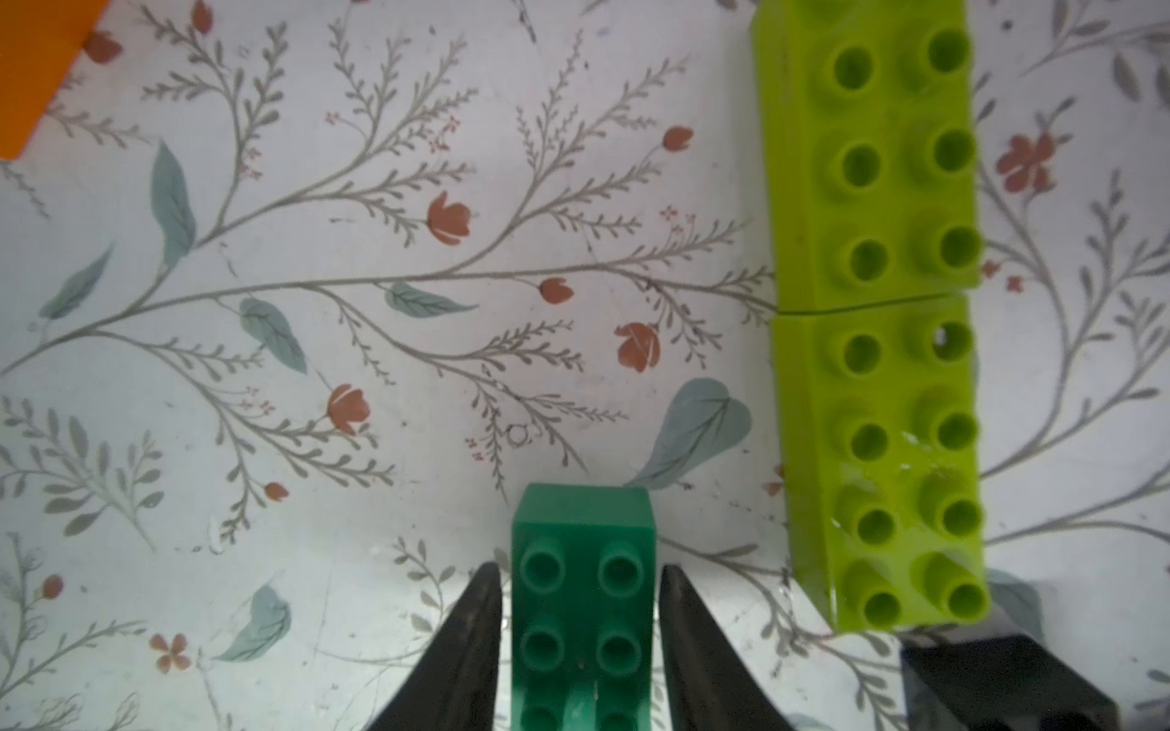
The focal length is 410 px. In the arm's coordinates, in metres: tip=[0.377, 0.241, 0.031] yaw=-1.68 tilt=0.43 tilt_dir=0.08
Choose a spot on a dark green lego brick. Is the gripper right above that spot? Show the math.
Dark green lego brick: at (582, 608)
Where the gripper would land: (583, 590)
Error right in the image ≈ 0.002 m
Error up in the image ≈ 0.004 m
Image right, in the arm's axes = (cos(yaw), sin(yaw)) = (cos(-1.68), sin(-1.68)) = (-0.109, -0.994)
Image up, in the arm's axes = (-sin(yaw), cos(yaw)) = (0.994, -0.109)
Move = error right × image right + error up × image up = 0.002 × (-0.109, -0.994) + 0.004 × (0.994, -0.109) = (0.004, -0.002) m
Target = tip + move = (0.377, 0.241) + (0.004, -0.002) = (0.381, 0.239) m
Distance to move = √(0.004² + (-0.002)²) = 0.004 m
Lined up (within 0.02 m)? 0.004 < 0.02, so yes
